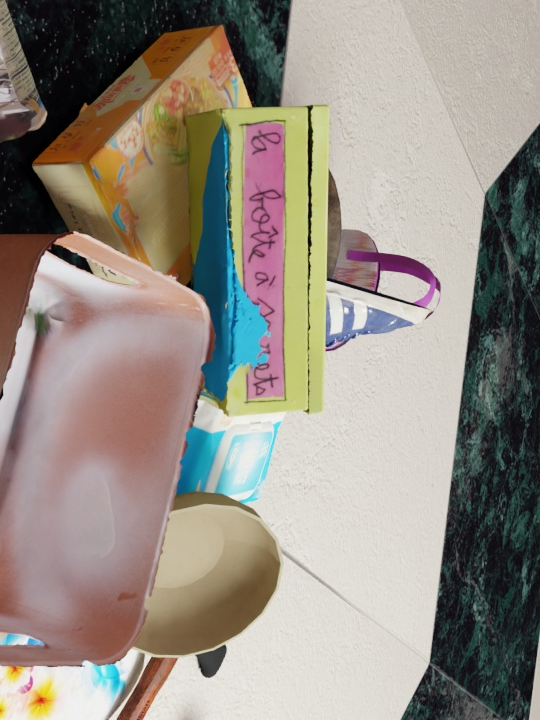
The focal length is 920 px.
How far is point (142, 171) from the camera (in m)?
0.715
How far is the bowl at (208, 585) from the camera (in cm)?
75.1
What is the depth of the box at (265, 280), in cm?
68.8
